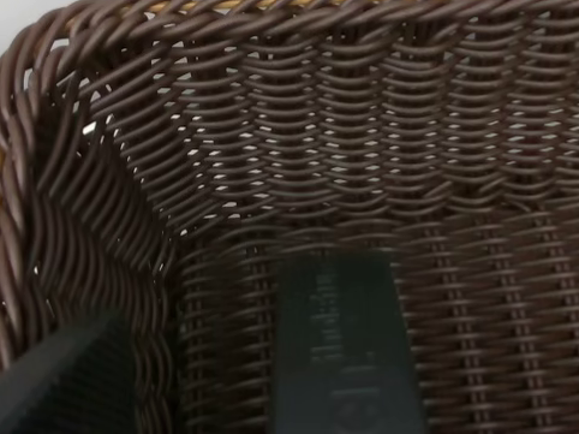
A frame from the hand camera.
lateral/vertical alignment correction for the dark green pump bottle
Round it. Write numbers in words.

left by zero centimetres; down by three centimetres

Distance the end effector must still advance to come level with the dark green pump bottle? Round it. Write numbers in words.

four centimetres

